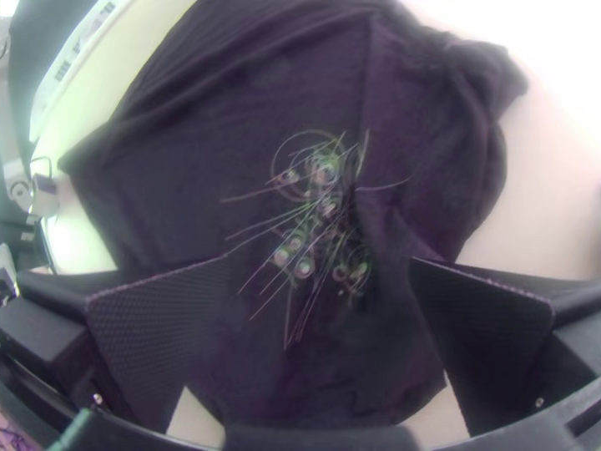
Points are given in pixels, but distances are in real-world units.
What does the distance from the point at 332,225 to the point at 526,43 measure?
1.076ft

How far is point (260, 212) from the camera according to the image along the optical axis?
0.283m

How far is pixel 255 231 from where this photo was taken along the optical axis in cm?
28.2

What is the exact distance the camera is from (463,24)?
237 mm

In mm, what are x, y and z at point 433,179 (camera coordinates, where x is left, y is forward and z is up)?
(-110, 217, 36)

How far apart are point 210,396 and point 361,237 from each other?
9.56 inches

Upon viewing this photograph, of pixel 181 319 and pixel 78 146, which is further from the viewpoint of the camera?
pixel 78 146

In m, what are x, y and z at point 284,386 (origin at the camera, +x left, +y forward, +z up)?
(0.019, 0.251, -0.159)

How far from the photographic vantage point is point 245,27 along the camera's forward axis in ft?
1.045

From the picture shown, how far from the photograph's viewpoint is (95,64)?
446 mm

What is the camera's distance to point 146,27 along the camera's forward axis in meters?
0.401

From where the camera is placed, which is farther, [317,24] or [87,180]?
[87,180]

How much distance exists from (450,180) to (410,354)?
147 mm

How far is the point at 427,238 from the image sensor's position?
0.684 feet

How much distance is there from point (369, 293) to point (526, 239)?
0.159 m

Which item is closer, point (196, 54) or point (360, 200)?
point (360, 200)

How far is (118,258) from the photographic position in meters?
0.341

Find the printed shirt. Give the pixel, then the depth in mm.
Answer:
(238, 108), 300 mm
